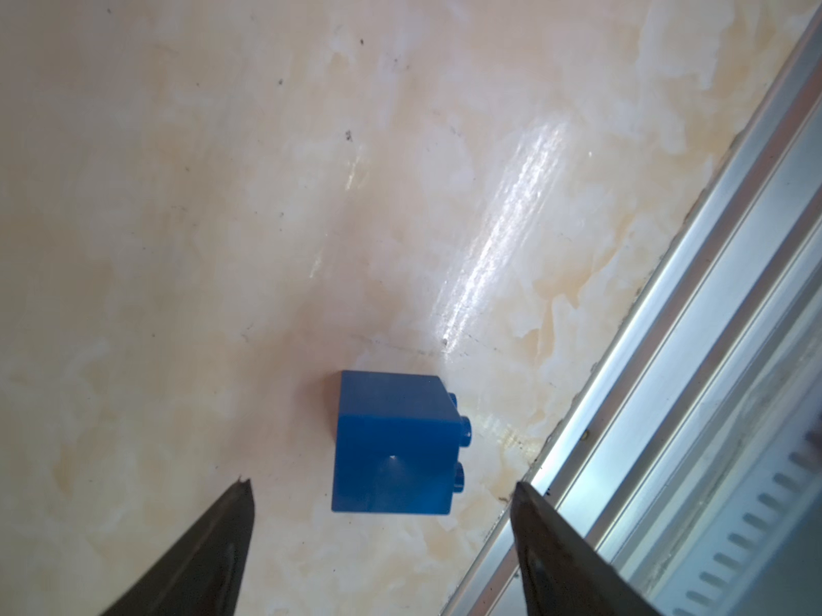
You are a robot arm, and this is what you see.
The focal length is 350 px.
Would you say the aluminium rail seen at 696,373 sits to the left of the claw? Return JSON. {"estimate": false}
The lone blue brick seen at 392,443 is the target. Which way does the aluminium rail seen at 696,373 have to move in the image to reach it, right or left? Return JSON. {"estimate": "left"}
